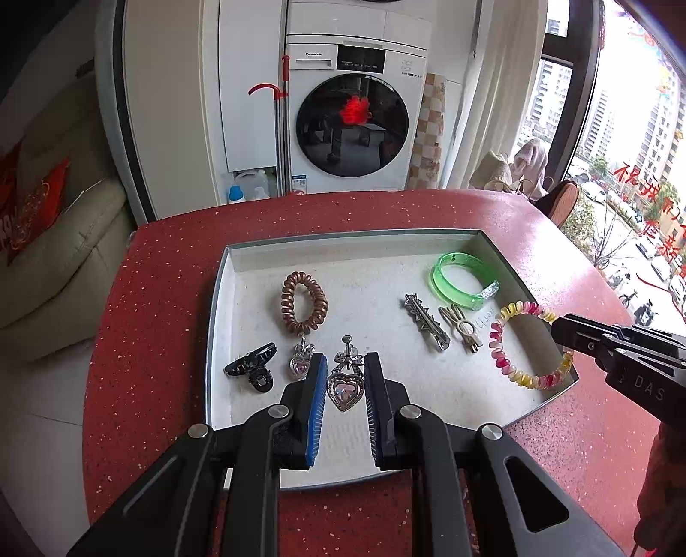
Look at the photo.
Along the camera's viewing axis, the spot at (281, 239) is 24 cm out.
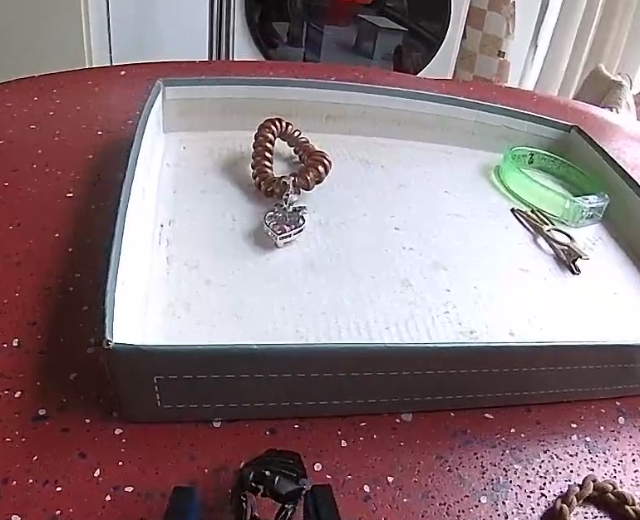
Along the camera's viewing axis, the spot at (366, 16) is 115 cm out.
